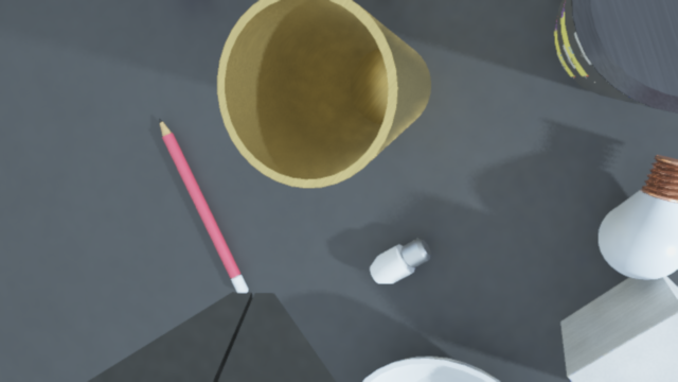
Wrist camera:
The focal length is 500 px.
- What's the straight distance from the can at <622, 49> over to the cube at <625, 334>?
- Just about 13.7 cm.
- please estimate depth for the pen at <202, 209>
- Close to 32.9 cm.
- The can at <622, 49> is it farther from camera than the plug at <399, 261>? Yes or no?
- No.
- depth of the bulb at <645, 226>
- Its depth is about 21.5 cm.
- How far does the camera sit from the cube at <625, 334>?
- Roughly 21.1 cm.
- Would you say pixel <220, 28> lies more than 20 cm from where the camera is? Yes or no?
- Yes.
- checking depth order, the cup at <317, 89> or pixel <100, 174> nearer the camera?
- That would be the cup at <317, 89>.
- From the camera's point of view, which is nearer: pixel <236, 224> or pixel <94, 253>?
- That's pixel <236, 224>.
